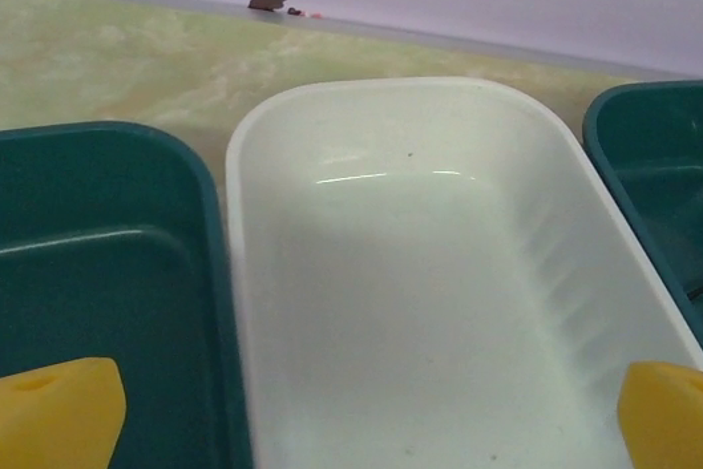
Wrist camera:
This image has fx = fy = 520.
[request] How far is the white tray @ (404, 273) from the end effector fingertips?
[reply] 171 millimeters
